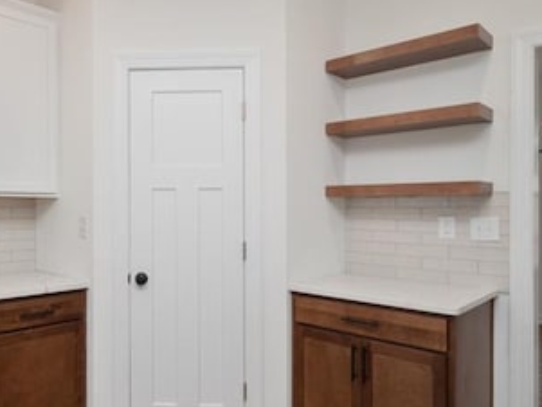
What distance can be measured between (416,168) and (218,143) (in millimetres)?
1216

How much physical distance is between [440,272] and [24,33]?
9.09 ft

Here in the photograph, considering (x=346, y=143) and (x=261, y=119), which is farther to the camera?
(x=346, y=143)

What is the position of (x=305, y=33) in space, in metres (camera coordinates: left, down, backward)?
(-0.17, -1.00, -2.91)

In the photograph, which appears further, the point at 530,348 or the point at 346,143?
the point at 346,143

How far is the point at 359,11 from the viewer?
331 cm

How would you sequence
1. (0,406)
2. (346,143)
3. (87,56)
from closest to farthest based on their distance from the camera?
(0,406), (87,56), (346,143)

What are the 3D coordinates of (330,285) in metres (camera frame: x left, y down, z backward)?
(-0.29, 0.45, -2.78)

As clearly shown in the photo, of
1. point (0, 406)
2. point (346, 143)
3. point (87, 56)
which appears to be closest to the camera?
point (0, 406)

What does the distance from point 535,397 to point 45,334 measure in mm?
2548

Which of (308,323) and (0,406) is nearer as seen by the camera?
(0,406)

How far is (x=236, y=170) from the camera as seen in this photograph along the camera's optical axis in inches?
105

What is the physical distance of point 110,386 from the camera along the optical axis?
8.38 feet

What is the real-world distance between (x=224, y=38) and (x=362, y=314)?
163cm

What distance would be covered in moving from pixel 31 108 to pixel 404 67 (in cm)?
225

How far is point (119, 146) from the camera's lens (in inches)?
101

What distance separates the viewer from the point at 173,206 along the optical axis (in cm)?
263

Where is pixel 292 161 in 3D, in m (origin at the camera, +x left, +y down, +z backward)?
(-0.09, -0.24, -2.78)

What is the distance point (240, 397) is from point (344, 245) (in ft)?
3.85

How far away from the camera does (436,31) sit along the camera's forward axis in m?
3.04

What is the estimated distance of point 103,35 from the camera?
2.55 m

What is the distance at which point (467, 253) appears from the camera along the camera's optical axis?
116 inches

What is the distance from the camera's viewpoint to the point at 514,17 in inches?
112
